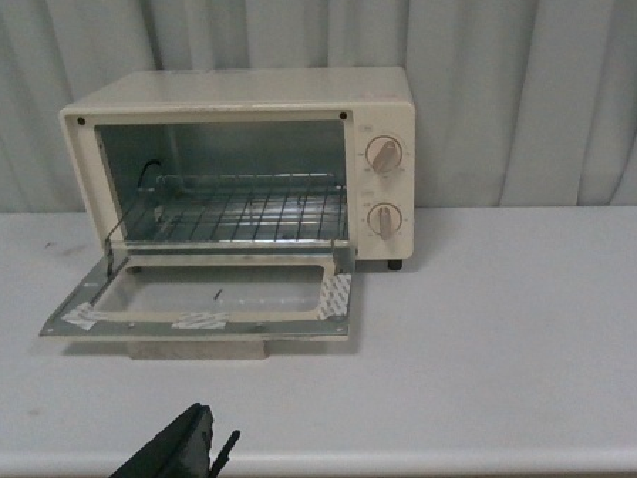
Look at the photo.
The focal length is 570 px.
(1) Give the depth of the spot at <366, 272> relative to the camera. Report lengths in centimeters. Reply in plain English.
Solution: Looks like 68.0 cm.
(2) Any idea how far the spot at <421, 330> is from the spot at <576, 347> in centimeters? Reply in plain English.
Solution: Estimated: 15.2 cm.
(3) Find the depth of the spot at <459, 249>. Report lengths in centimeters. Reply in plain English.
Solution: Around 73.7 cm.
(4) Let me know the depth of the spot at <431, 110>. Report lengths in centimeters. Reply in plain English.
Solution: Close to 72.9 cm.
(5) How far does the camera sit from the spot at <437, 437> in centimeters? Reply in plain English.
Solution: Somewhere near 43.4 cm.
